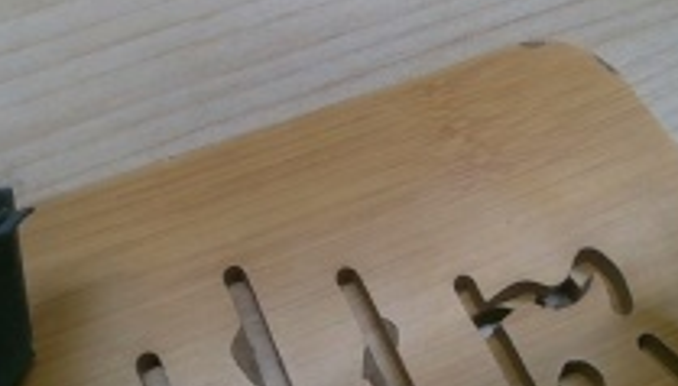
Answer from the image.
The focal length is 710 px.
Prompt: Distance to pixel (416,56) exceeds distance to pixel (663,270) by how much?
A. 10.0 cm B. 1.4 cm C. 2.7 cm D. 5.2 cm
Response: C

Prompt: What is the direct line distance between pixel (572,364) and pixel (663,270) (cm)?
Response: 2.1 cm

Prompt: Checking: how far is pixel (368,319) from my camera right now?
A. 10.4 cm B. 7.1 cm C. 15.2 cm D. 22.3 cm
Response: A

Prompt: Tell me the distance from the viewpoint to pixel (176,115).
A. 4.1 cm B. 12.6 cm C. 7.2 cm
Response: B

Prompt: Pixel (416,56) is how far from pixel (134,92)?
A. 11.9 cm B. 5.4 cm C. 26.1 cm D. 2.4 cm
Response: B

Prompt: Give me the depth of pixel (134,92).
A. 19.0 cm B. 12.8 cm
Response: B

Prompt: Is the gap between the camera and pixel (572,364) smaller than 20 cm?
A. No B. Yes
Response: B

